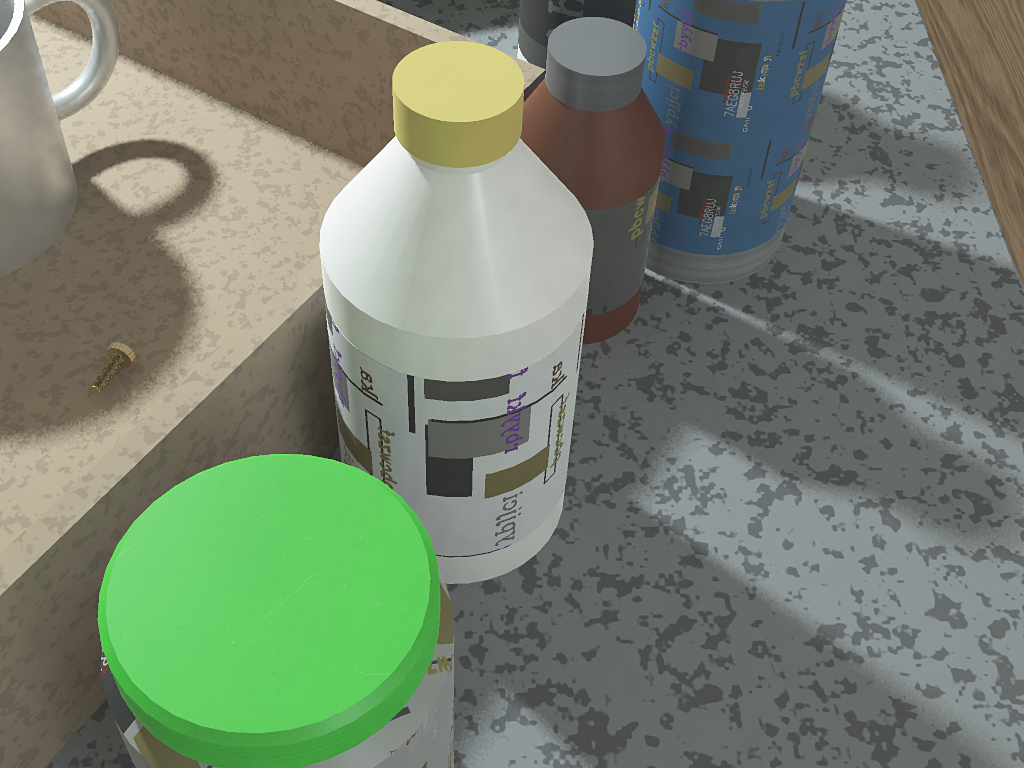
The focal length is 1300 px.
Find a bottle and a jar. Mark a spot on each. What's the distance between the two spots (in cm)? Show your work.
Bottle: pixel (459, 313), depth ≈ 30.7 cm
Jar: pixel (279, 624), depth ≈ 25.9 cm
Offset in the image plane ≈ 7.3 cm
Depth offset = 30.7 - 25.9 = 4.8 cm
Straight-line distance = sqrt(offset in the image plane^2 + depth offset^2) = sqrt(7.3^2 + 4.8^2) = 8.7 cm
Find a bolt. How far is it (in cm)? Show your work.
Location: (117, 360)
Edge pixels: (93, 391), (127, 346)
Size in the image = sqrt((127 - 93)^2 + (391 - 346)^2) = 56 px
Actual size ≈ 1.9 cm
Depth = focal length * actual size / size in the image = 1300 * 1.9 / 56 = 44.1 cm
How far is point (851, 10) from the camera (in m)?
0.60
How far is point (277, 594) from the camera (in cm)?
26.3
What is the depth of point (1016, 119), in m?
1.79
